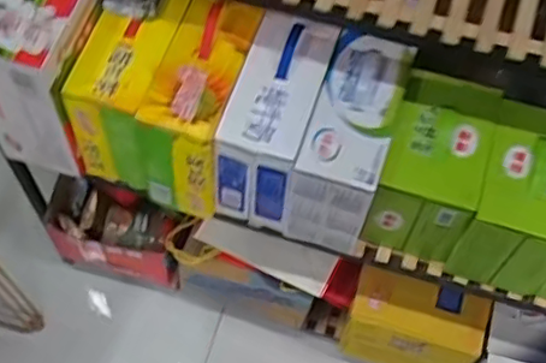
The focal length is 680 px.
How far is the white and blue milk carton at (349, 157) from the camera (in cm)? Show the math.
Endpoints: (381, 38), (312, 245)
True size ≈ 32.8 cm
Size in pixels = sqrt((381 - 312)^2 + (245 - 38)^2) = 218 px
Distance = focal length * true size / size in pixels = 680 * 32.8 / 218 = 102.3 cm
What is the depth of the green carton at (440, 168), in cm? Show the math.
Endpoints: (462, 80), (409, 255)
True size ≈ 27.6 cm
Size in pixels = sqrt((462 - 409)^2 + (255 - 80)^2) = 183 px
Distance = focal length * true size / size in pixels = 680 * 27.6 / 183 = 102.6 cm
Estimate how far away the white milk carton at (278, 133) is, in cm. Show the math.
Endpoints: (296, 17), (237, 220)
True size ≈ 31.8 cm
Size in pixels = sqrt((296 - 237)^2 + (220 - 17)^2) = 211 px
Distance = focal length * true size / size in pixels = 680 * 31.8 / 211 = 102.5 cm
